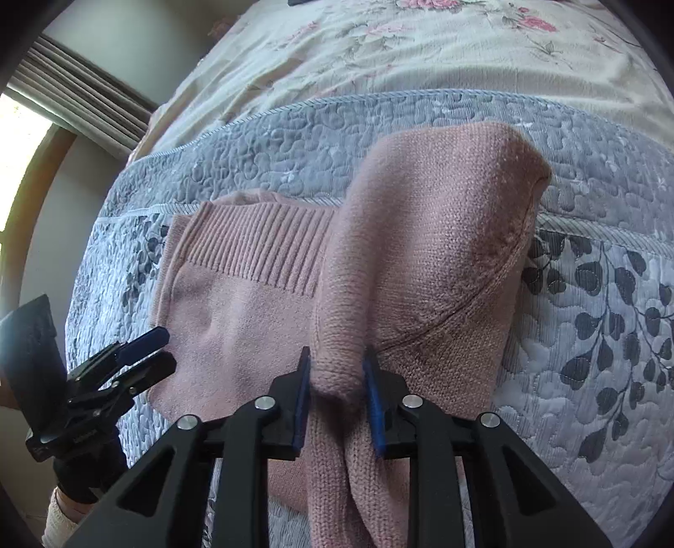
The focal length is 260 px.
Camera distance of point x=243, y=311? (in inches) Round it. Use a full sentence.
The distance from the camera to point x=243, y=311 is 8 inches.
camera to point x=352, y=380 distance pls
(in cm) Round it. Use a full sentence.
Along the camera's viewing axis, point x=352, y=380 is 9 centimetres out.
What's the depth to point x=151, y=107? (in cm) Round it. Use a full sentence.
Relative to the camera, point x=151, y=107 sits at a depth of 79 centimetres.
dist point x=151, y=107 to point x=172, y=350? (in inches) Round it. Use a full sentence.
Between point x=151, y=107 and point x=172, y=350, the distance is 52 inches.
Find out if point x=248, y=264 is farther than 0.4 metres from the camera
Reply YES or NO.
NO
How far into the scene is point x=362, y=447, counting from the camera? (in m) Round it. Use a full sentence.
Point x=362, y=447 has a depth from the camera of 0.09 metres.
